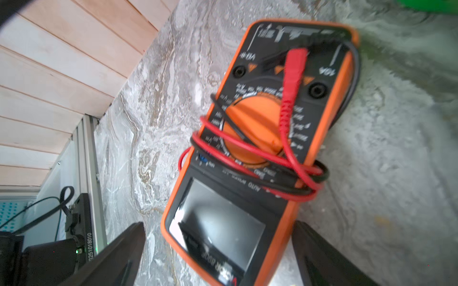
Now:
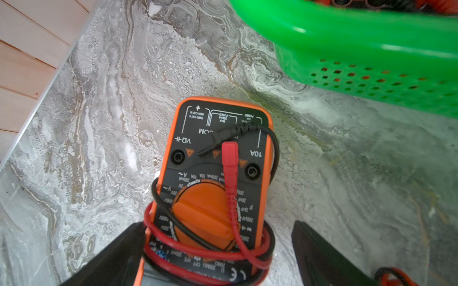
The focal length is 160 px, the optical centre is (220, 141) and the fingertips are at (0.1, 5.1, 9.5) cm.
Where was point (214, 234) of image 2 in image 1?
[260, 138]
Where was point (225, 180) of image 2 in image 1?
[283, 92]
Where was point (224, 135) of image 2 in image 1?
[293, 45]
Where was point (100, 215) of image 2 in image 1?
[165, 137]
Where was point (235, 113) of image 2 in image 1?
[310, 29]
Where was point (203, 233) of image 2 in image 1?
[249, 133]
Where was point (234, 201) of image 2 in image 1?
[289, 110]
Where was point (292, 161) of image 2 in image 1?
[376, 111]
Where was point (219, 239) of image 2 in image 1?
[265, 145]
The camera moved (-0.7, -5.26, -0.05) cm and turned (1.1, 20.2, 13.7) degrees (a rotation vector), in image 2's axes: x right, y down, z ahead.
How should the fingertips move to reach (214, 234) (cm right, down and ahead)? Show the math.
Same point in image 1: (260, 138)
Lens distortion: small
Without the rotation = (260, 138) rotated by (-1.1, -20.2, -13.7) degrees = (202, 139)
Disparity in y = 139 - 234 = -95 px
Pixels from centre = 139 - 141 = -2 px
Depth = (focal length * move down - pixels from centre * move ahead) / disparity = (160 * (-5.26) - (-2) * (-0.05)) / (-95) = (-841.6 - 0.1) / (-95) = -841.7 / (-95) = 8.9 cm
Right of the camera: about -0.3 cm
Down from the camera: about 4.8 cm
From the fingertips = (right, down, depth) - fingertips = (-0.3, 4.8, 8.9) - (0.1, 5.1, 9.5) = (-0.4, -0.3, -0.6) cm
Would closing now pinch that exact spot? yes
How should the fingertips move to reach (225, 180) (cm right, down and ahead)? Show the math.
Same point in image 1: (283, 92)
Lens distortion: small
Without the rotation = (283, 92) rotated by (-1.1, -20.2, -13.7) degrees = (212, 92)
Disparity in y = 92 - 180 = -88 px
Pixels from centre = 92 - 141 = -49 px
Depth = (focal length * move down - pixels from centre * move ahead) / disparity = (160 * (-5.26) - (-49) * (-0.05)) / (-88) = (-841.6 - 2.45) / (-88) = -844.05 / (-88) = 9.6 cm
Right of the camera = (x - centre x) * depth / focal length = (225 - 220) * 9.6 / 160 = 0.3 cm
Down from the camera = (y - centre y) * depth / focal length = (180 - 141) * 9.6 / 160 = 2.3 cm
From the fingertips = (right, down, depth) - fingertips = (0.3, 2.3, 9.6) - (0.1, 5.1, 9.5) = (0.2, -2.8, 0.1) cm
Would closing now pinch that exact spot? no
